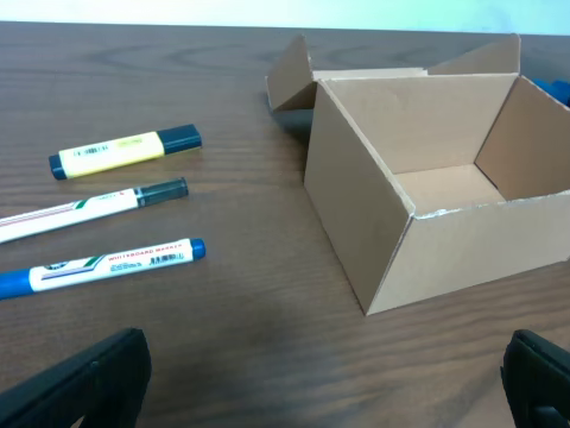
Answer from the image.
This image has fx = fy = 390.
Would the hand remain short of the yellow highlighter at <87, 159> following a 50 cm forward move along its axis?
A: Yes
B: No
B

Please find the distance between the box at <467, 180> and the gripper's fingertips.
A: 32.6 cm
B: 20.8 cm
A

The white marker at <0, 231>: how far in front of the fingers, along the direction the hand points?
A: 14.5 cm
B: 6.7 cm
A

Where does the blue marker at <13, 284> sit laterally compared with the fingertips?
A: right: 18.0 cm
B: left: 18.0 cm
B

How far do the fingertips need to slide left or right to match up with the white marker at <0, 231>?
A: right: 20.8 cm
B: left: 20.8 cm
B

distance left right from fingers to the yellow highlighter?
A: right: 18.5 cm
B: left: 18.5 cm
B

How far in front of the tool tip does the blue marker at <13, 284> sit along the approach axis, ignoring sideways offset?
A: 15.8 cm
B: 22.6 cm
C: 11.0 cm
C

